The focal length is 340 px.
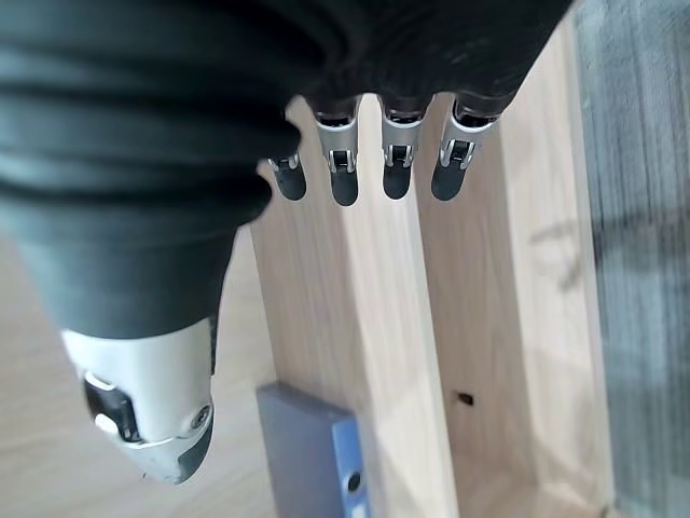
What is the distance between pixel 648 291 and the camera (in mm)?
507

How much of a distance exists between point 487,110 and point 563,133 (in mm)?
540

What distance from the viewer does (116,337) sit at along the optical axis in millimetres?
61

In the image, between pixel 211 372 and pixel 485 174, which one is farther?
pixel 485 174

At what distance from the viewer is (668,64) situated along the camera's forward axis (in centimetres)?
45.5

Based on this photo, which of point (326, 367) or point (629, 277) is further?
point (629, 277)

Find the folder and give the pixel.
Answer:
(312, 460)

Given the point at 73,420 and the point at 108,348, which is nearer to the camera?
the point at 108,348

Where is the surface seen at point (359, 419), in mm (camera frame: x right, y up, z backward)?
(35, -170, -402)

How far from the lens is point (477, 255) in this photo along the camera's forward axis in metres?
0.649

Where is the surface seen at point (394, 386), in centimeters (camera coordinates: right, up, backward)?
(6.7, -11.5, -35.2)

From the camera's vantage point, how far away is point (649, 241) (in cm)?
50.0

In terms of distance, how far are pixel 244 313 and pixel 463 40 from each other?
20.80 inches

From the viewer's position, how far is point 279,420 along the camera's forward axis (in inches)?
19.50

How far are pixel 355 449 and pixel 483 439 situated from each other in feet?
1.364

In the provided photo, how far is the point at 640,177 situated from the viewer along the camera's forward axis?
0.500 m

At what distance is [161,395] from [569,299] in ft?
2.051

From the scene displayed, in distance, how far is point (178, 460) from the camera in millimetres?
85
